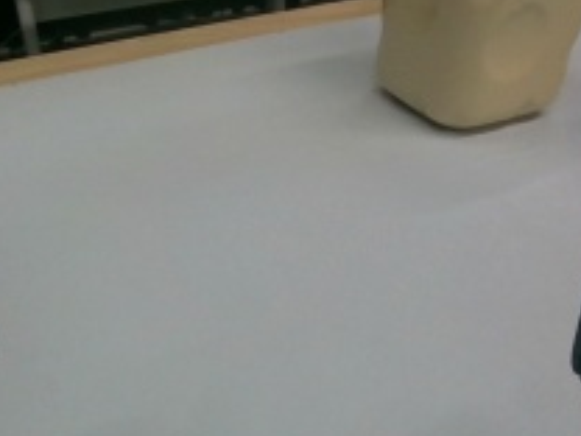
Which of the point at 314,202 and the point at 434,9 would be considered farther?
the point at 434,9

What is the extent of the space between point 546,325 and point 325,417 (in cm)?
9.1

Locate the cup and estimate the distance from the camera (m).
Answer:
[493,6], 0.296 m

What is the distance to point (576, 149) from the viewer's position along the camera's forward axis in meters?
0.333

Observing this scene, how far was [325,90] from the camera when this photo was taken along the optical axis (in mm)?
381

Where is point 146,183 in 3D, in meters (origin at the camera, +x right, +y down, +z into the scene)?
(-0.070, -0.017, 0.290)

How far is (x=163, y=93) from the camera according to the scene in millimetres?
373

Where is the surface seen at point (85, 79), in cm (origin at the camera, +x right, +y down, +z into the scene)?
(-13.5, -9.1, 38.6)

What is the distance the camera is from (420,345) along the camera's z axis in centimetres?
21.4

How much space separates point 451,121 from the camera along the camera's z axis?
334 millimetres

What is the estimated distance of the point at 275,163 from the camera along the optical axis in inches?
12.16

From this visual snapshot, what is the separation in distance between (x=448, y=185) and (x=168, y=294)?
0.146 meters

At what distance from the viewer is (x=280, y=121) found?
0.345 m

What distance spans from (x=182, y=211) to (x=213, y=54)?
19.2cm

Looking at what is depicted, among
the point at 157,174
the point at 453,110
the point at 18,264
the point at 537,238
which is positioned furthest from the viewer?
the point at 453,110

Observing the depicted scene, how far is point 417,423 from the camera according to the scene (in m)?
0.188

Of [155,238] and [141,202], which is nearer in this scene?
[155,238]

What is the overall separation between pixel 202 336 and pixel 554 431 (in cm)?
11.4
